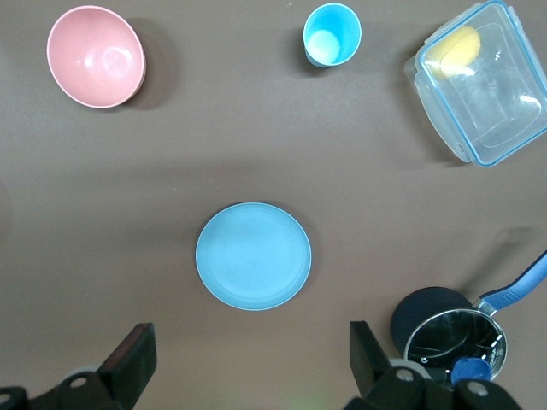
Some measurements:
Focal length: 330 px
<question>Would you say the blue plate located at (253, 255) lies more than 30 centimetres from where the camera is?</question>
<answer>yes</answer>
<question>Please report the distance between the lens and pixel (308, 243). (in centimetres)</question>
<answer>~58.0 centimetres</answer>
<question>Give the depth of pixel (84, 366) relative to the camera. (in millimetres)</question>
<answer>~651 millimetres</answer>
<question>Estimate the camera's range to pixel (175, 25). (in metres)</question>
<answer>~0.509 metres</answer>
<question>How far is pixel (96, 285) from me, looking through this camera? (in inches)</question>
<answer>~24.1 inches</answer>
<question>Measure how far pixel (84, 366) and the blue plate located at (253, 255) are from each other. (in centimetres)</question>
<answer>~41.4 centimetres</answer>
